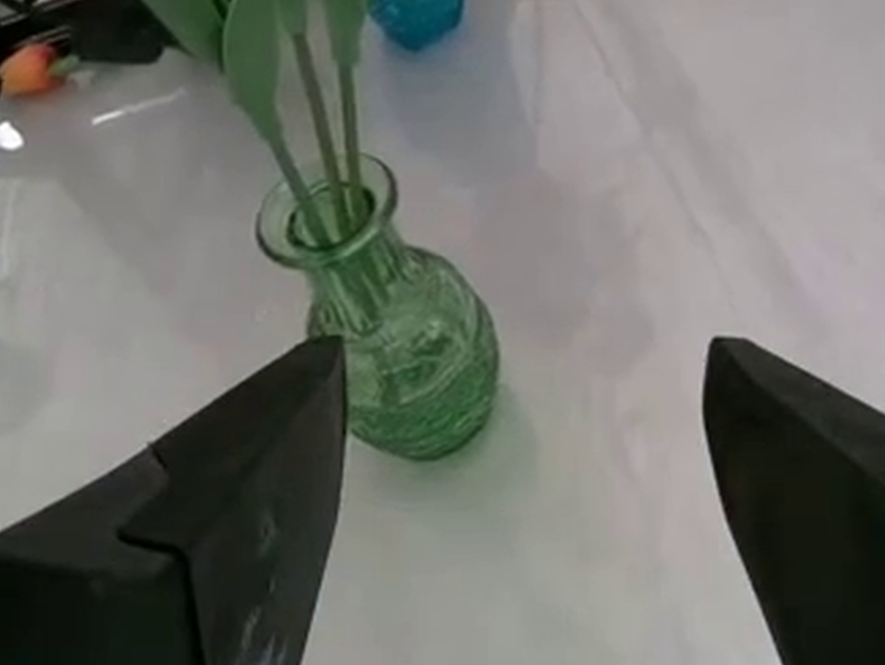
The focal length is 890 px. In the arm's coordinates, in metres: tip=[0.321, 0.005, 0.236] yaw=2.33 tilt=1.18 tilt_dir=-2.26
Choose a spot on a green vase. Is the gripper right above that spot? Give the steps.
Green vase: pixel (396, 303)
Where the gripper would land: below the picture
Error right in the picture ≈ -0.073 m
Error up in the picture ≈ 0.149 m
Picture right, in the arm's axes = (cos(yaw), sin(yaw)) = (cos(2.33), sin(2.33)) = (-0.688, 0.725)
Picture up, in the arm's axes = (-sin(yaw), cos(yaw)) = (-0.725, -0.688)
Move = error right · picture right + error up · picture up = -0.073 · (-0.688, 0.725) + 0.149 · (-0.725, -0.688) = (-0.058, -0.155) m
New position = tip + move = (0.321, 0.005) + (-0.058, -0.155) = (0.263, -0.150) m
Length of the move = √((-0.058)² + (-0.155)²) = 0.165 m
Lined up (within 0.02 m)? 0.165 ≥ 0.02, so no
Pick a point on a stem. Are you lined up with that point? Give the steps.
Stem: pixel (330, 164)
Where the gripper would land: below the picture
Error right in the picture ≈ -0.079 m
Error up in the picture ≈ 0.166 m
Picture right, in the arm's axes = (cos(yaw), sin(yaw)) = (cos(2.33), sin(2.33)) = (-0.688, 0.725)
Picture up, in the arm's axes = (-sin(yaw), cos(yaw)) = (-0.725, -0.688)
Move = error right · picture right + error up · picture up = -0.079 · (-0.688, 0.725) + 0.166 · (-0.725, -0.688) = (-0.066, -0.171) m
New position = tip + move = (0.321, 0.005) + (-0.066, -0.171) = (0.255, -0.166) m
Length of the move = √((-0.066)² + (-0.171)²) = 0.183 m
Lined up (within 0.02 m)? 0.183 ≥ 0.02, so no
